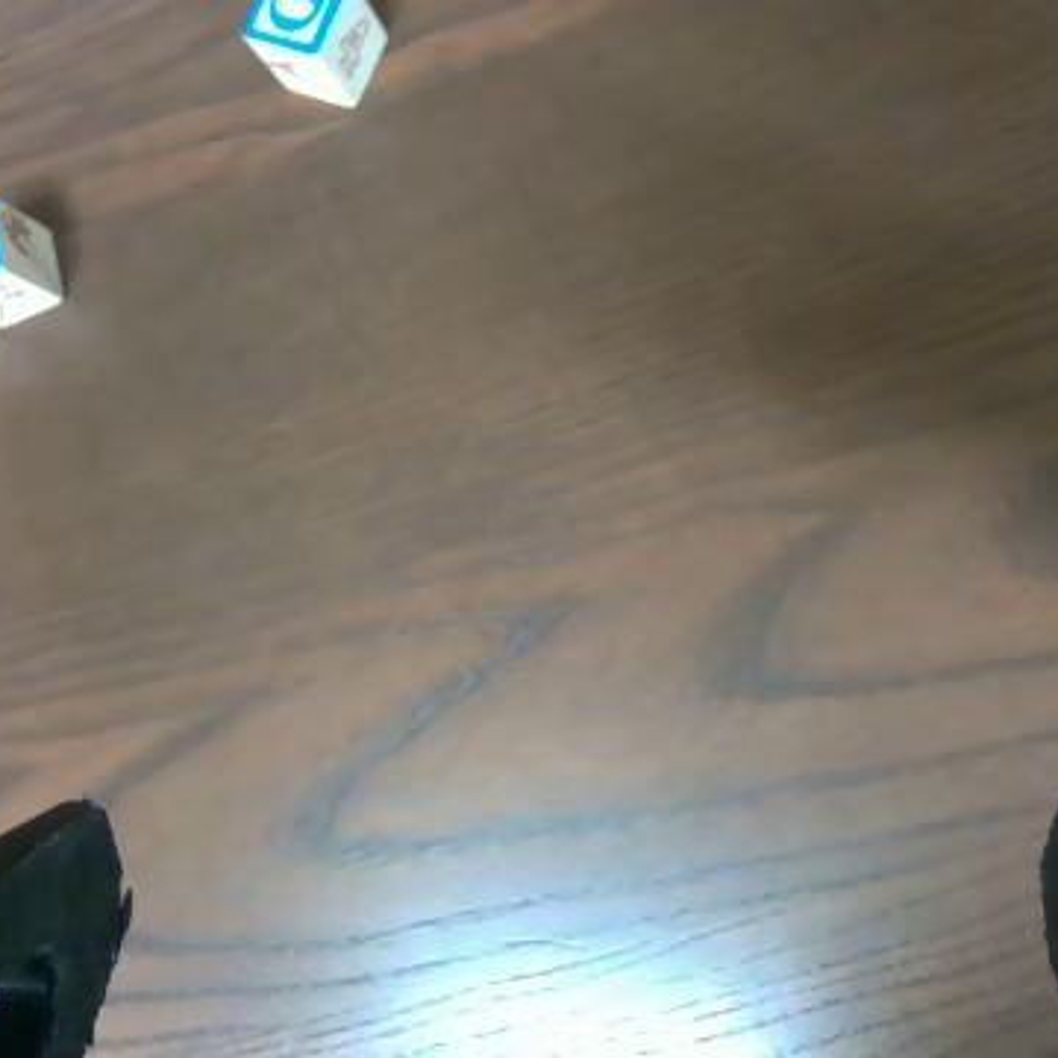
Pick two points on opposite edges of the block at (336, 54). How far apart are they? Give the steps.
True size ≈ 3.9 cm
Edges: (260, 54), (380, 54)
Apparent size = 380 - 260 = 120 px
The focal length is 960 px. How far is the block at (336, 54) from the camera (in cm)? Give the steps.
Depth = focal length * true size / apparent size = 960 * 3.9 / 120 = 31.2 cm
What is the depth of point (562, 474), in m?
0.29
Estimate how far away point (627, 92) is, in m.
0.30
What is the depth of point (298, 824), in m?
0.29
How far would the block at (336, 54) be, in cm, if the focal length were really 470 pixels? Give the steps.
Depth = focal length * true size / apparent size = 470 * 3.9 / 120 = 15.3 cm
